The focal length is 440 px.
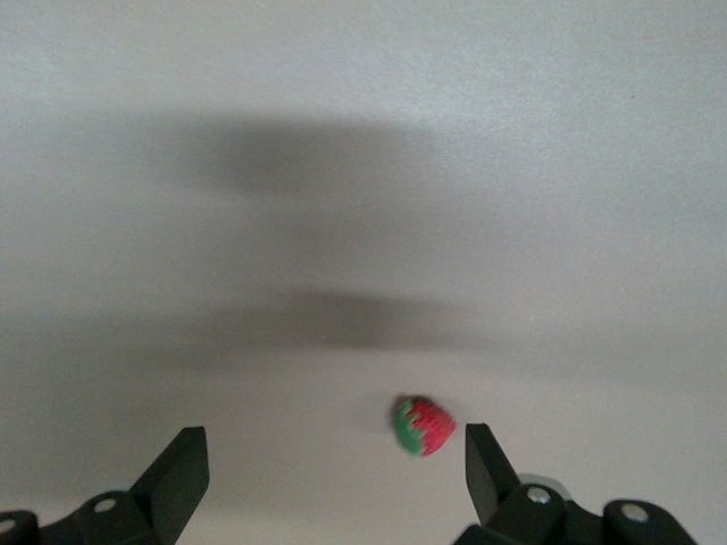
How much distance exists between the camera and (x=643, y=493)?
281 mm

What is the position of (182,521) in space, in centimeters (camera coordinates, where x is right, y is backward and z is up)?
(-5.4, -12.9, -7.3)

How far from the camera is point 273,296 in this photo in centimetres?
24.5

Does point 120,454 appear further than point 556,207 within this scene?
Yes

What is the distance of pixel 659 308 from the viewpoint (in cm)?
24.1

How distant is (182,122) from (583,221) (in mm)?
210

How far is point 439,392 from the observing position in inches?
10.32

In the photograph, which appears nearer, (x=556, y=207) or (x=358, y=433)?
(x=556, y=207)

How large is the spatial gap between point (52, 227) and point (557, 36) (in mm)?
272

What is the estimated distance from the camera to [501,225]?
229 mm

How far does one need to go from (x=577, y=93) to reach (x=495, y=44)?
0.150 feet

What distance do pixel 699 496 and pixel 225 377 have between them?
310mm

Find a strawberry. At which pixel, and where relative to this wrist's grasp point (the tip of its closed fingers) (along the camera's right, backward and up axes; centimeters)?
[424, 425], offset (4.3, -8.1, -2.5)

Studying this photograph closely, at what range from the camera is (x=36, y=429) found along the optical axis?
0.912 ft

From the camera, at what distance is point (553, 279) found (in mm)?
238

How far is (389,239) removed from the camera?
9.17 inches

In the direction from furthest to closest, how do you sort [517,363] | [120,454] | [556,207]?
[120,454] > [517,363] > [556,207]

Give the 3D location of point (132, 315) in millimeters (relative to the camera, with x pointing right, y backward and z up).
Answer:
(-134, -250, -23)
